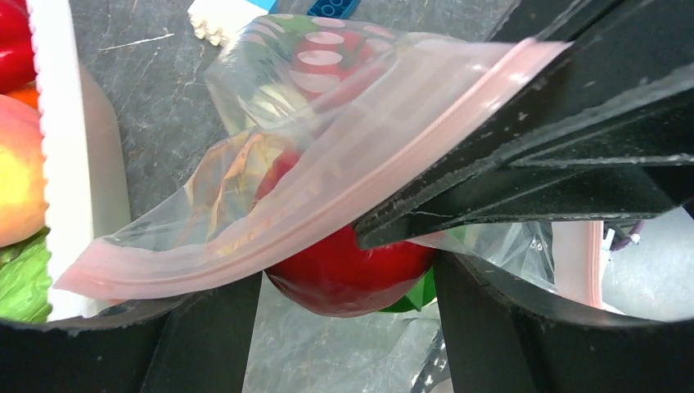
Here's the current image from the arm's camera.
Should a gripper that must stay clear of the red fruit at x=343, y=280 avoid moving left from the peach at x=22, y=182, as seen by the camera? no
Turned a quarter turn clockwise, would the peach at x=22, y=182 sit above the red fruit at x=343, y=280 in the picture? yes
